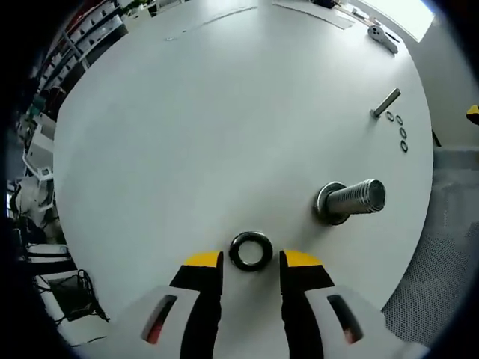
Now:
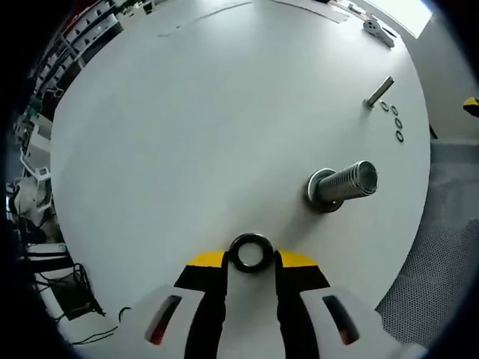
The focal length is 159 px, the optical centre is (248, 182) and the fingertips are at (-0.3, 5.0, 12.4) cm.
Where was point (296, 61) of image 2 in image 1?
[302, 69]
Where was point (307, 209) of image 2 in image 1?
[314, 220]
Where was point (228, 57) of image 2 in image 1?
[235, 64]
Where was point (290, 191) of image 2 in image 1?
[298, 202]
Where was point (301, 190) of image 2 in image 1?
[310, 202]
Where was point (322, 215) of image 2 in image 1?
[329, 227]
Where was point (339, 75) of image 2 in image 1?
[345, 83]
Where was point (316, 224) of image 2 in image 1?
[322, 235]
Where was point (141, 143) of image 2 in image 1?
[146, 148]
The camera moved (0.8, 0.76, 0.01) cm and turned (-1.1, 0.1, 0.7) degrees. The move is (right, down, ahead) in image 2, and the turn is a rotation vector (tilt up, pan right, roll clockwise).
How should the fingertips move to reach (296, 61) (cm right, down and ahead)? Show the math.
In image 1: (302, 69)
Lens distortion: too large to triangulate
Depth ~ 16.7 cm
Right of the camera ~ 6.7 cm
Down from the camera ~ -16.9 cm
From the fingertips = (right, down, depth) - fingertips = (6.7, -16.9, 16.7) - (-0.3, 5.0, 12.4) = (7.0, -21.9, 4.3) cm
If I closed now, would that point be between the fingertips? no
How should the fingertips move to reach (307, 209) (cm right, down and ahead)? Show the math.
In image 1: (314, 220)
Lens distortion: small
Without the rotation = (314, 220) rotated by (1.1, -0.1, -0.7) degrees = (314, 216)
Shift in x = 314 - 307 = 7 px, too small to triangulate
Depth ~ 13.2 cm
Right of the camera ~ 5.2 cm
Down from the camera ~ 2.4 cm
From the fingertips = (right, down, depth) - fingertips = (5.2, 2.4, 13.2) - (-0.3, 5.0, 12.4) = (5.5, -2.6, 0.8) cm
If I closed now, would that point be between the fingertips? no
